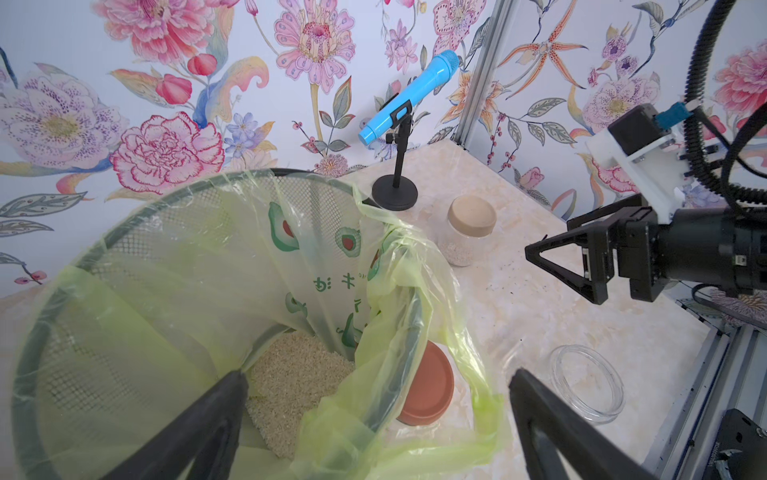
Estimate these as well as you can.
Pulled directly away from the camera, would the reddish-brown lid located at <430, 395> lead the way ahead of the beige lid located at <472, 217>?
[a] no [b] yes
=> a
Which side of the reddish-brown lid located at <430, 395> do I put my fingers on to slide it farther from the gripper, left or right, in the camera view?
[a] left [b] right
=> a
